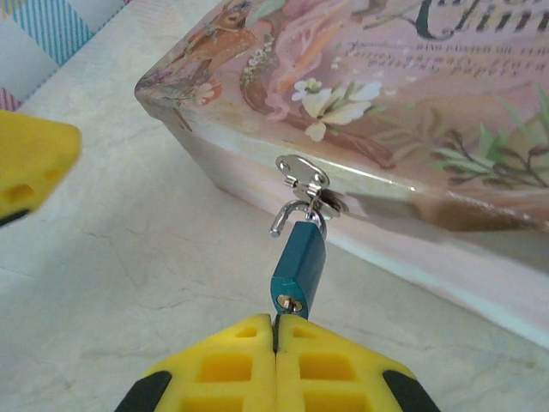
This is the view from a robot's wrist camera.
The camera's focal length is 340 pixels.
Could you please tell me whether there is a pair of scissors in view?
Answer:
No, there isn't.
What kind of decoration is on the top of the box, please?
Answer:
Flowers, leaves and ornate lettering
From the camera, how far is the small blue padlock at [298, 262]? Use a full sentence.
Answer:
The scene depth at the small blue padlock at [298, 262] is 4.0 in.
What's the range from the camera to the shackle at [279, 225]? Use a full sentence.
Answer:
From the viewpoint of this photo, the shackle at [279, 225] is 4.9 in away.
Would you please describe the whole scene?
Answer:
A pink decorated box with a metal clasp sits on a pale, marble-look surface, and a teal padlock with an open shackle hangs from the clasp. Yellow gripper fingers reach in from the bottom edge toward the lock, and another yellow piece shows at the left. A patterned material with blue and pink areas is visible in the upper left corner.
